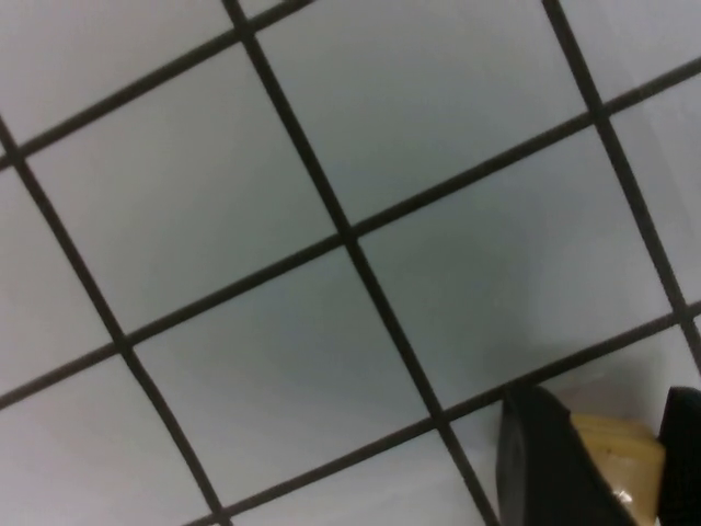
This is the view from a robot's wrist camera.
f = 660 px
Query: Depth estimate for the eraser at pixel 623,464, please. Report lengths in millimetres. Answer in a sentence.
Result: The distance from the camera to the eraser at pixel 623,464 comes out to 114 mm.
Query: Roughly how far is the eraser at pixel 623,464 from the surface at 330,180 in the actual scene (millimetres)? Use a full sentence.
Result: The segment joining the eraser at pixel 623,464 and the surface at 330,180 has a length of 82 mm.
Query: How far is the surface at 654,220 from me, looking through this camera (millimetres)? Use a full sentence.
Result: Measured from the camera, the surface at 654,220 is 145 mm away.
Query: Does the camera see the surface at 232,16 from a shorter distance than the surface at 510,450? (Y/N)
Result: N.
Query: Check: the surface at 519,141 nearer than 73 mm to camera? (Y/N)
Result: N.
Query: How far off is the surface at 330,180 from whoever took this picture (millimetres)? Use a full sentence.
Result: Along the camera's viewing axis, the surface at 330,180 is 149 mm out.
Query: depth of the surface at 243,345
Report lengths in millimetres. Use a full sentence.
Result: The surface at 243,345 has a depth from the camera of 157 mm.
